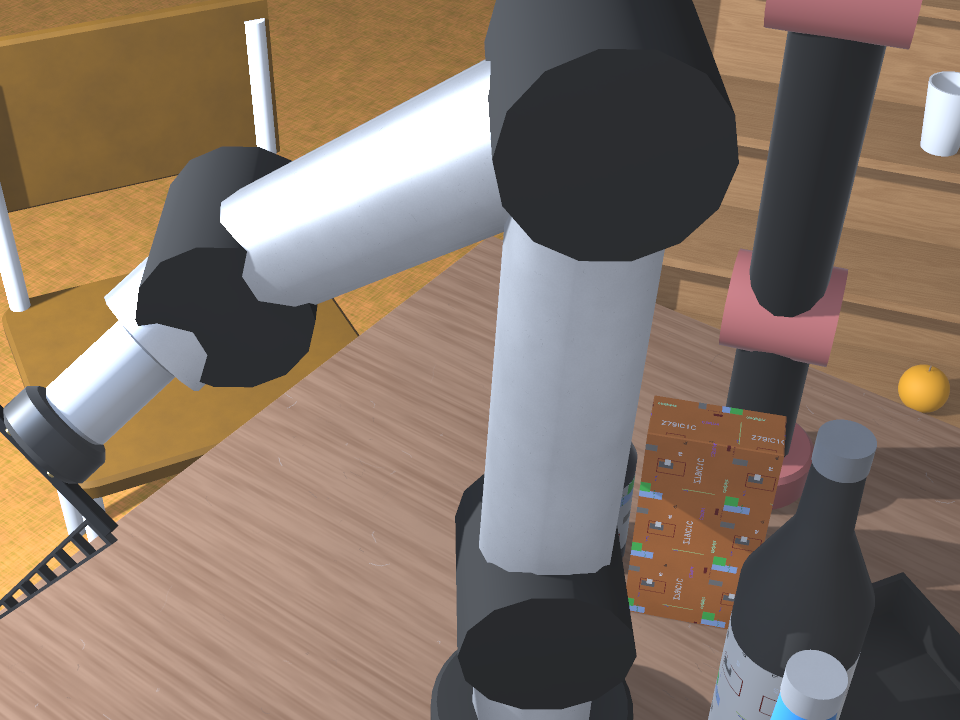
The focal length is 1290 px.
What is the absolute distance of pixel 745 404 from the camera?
3.294 feet

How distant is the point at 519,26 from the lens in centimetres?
55.9

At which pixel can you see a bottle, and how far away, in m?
(802, 583), 0.700 m

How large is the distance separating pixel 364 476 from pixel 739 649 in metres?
0.407

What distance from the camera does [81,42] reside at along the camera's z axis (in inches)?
64.94

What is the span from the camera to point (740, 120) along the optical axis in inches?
72.27

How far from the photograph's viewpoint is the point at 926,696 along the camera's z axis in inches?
35.51

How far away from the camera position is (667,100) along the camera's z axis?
51.8cm

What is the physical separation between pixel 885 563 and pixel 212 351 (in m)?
0.556

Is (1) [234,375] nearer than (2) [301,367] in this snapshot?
Yes

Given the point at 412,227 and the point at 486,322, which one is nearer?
the point at 412,227

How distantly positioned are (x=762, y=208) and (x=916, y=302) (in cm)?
109.9

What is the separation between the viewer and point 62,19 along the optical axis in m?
3.630

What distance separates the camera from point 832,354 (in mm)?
2142

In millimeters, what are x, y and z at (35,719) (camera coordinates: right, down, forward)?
(-301, 243, 876)

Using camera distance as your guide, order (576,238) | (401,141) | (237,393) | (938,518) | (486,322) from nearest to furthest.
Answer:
1. (576,238)
2. (401,141)
3. (938,518)
4. (486,322)
5. (237,393)

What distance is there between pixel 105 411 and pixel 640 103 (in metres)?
0.394

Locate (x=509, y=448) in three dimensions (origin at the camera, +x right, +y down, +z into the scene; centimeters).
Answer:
(1.5, 4.6, 67.7)
